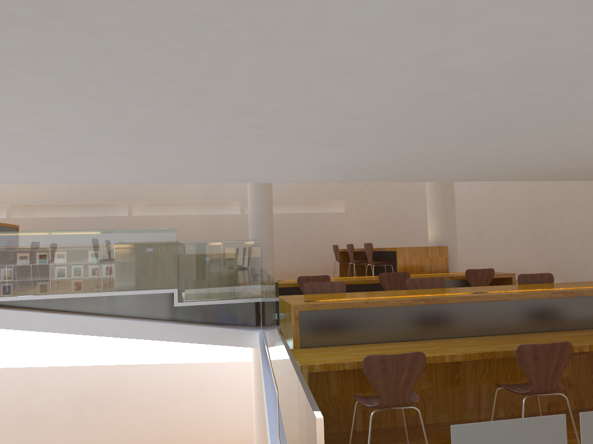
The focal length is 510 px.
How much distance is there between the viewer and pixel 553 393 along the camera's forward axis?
10.5 ft

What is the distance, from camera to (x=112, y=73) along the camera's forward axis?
0.67 m

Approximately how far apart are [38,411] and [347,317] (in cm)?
829

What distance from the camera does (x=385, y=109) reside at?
89 cm

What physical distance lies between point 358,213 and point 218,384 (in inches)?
177

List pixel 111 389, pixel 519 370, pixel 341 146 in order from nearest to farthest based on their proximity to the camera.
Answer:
pixel 341 146
pixel 519 370
pixel 111 389

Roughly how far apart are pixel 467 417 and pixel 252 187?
5647 millimetres

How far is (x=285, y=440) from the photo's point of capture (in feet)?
9.97

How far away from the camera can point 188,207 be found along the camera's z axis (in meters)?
10.5

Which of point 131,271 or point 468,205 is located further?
point 468,205

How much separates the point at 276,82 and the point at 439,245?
742cm

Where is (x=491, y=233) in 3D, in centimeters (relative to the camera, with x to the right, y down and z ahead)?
(357, 21, 941)

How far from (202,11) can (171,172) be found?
1044mm

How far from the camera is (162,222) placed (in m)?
10.2

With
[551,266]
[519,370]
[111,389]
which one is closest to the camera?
[519,370]

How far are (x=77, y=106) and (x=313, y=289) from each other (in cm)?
392

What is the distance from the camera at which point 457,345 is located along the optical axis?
3.60 metres

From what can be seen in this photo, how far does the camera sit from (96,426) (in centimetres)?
973

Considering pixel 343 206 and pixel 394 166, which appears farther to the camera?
pixel 343 206

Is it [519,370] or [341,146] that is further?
[519,370]

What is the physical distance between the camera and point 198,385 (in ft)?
33.2

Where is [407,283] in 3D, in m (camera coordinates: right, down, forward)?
(1.03, 0.57, 4.77)

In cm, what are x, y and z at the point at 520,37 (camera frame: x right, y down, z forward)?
(26, -21, 60)
